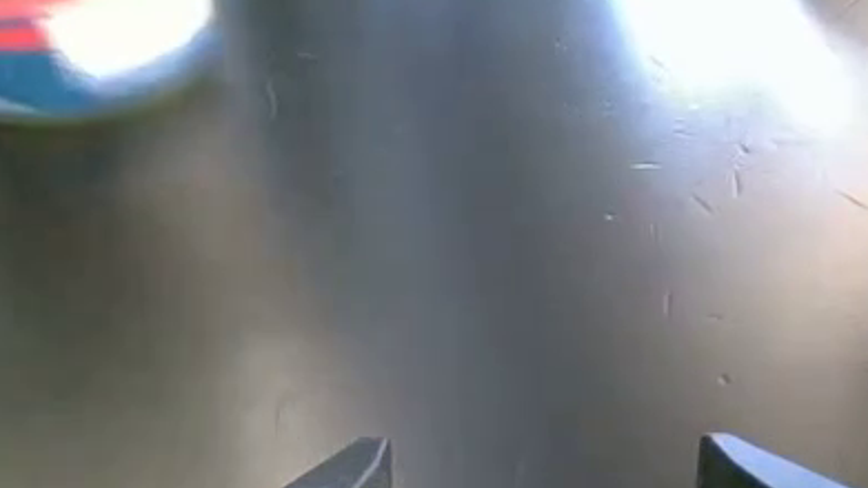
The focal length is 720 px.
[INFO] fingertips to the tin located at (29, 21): 0.173m
